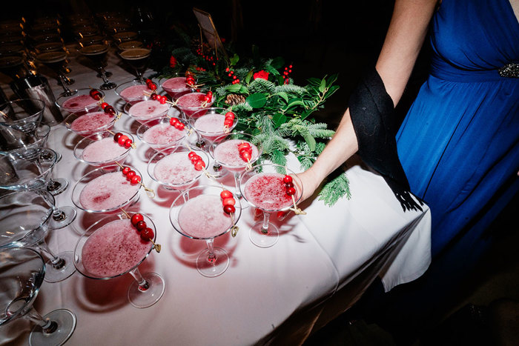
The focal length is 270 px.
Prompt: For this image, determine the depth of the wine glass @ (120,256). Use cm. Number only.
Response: 42.5

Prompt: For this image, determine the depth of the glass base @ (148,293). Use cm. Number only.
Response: 42.9

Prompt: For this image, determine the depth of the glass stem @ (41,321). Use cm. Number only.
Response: 39.0

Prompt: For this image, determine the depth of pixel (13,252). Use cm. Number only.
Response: 42.6

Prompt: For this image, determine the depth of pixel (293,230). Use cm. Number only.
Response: 52.6

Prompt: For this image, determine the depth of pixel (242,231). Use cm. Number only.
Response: 52.7

